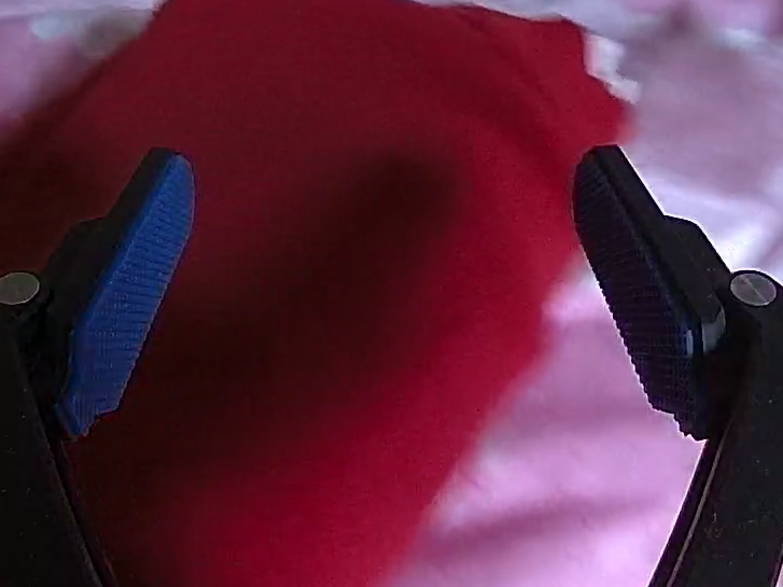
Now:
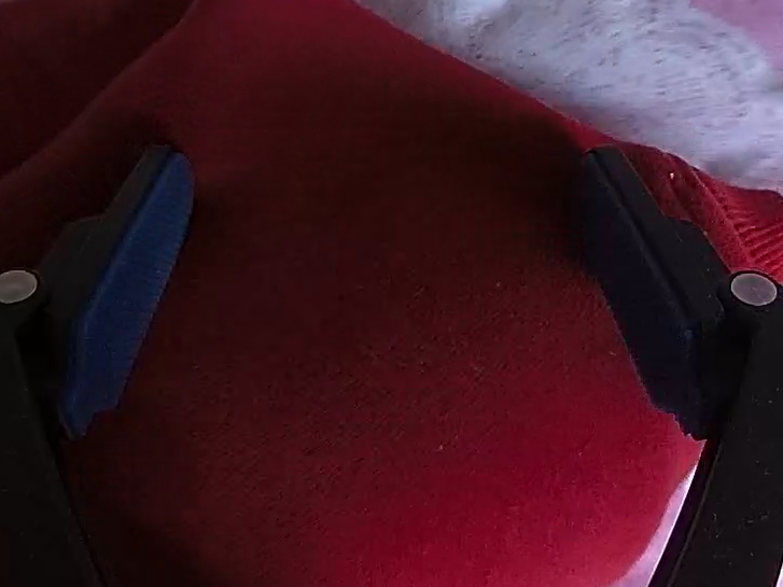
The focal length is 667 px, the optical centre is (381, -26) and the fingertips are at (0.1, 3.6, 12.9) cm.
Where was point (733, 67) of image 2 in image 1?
[513, 1]
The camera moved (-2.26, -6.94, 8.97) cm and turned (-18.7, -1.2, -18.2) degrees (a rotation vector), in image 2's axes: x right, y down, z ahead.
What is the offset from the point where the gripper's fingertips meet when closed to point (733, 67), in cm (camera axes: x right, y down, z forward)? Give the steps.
Match in image 1: (513, 1)
Lens distortion: noticeable, but triangulation still works here
With the camera's turn undone = (513, 1) rotated by (18.7, 1.2, 18.2) degrees = (551, -174)
Shift in y = -174 - 67 = -241 px
Pixels from centre = -174 - (-26) = -148 px
Depth = (focal length * move down - pixels from centre * move ahead) / shift = (667 * (-6.94) - (-148) * 8.97) / (-241) = (-4628.98 - (-1327.56)) / (-241) = -3301.42 / (-241) = 13.7 cm
Right of the camera ≈ 8.1 cm
Down from the camera ≈ 2.1 cm
From the fingertips = (right, down, depth) - fingertips = (8.1, 2.1, 13.7) - (0.1, 3.6, 12.9) = (8.0, -1.5, 0.8) cm
Between the fingers? no
